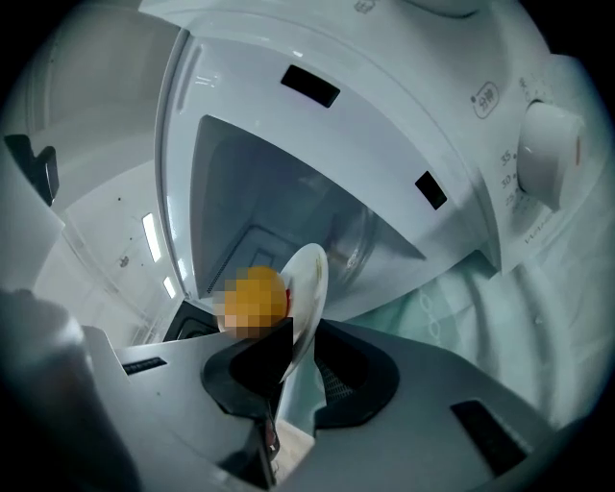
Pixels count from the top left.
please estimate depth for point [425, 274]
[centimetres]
10.7 centimetres
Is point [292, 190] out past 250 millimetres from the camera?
Yep
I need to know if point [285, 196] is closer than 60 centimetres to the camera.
Yep
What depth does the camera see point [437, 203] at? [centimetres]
6.4 centimetres
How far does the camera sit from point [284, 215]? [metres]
0.399 metres
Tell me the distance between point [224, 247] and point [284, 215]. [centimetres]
18.3 centimetres
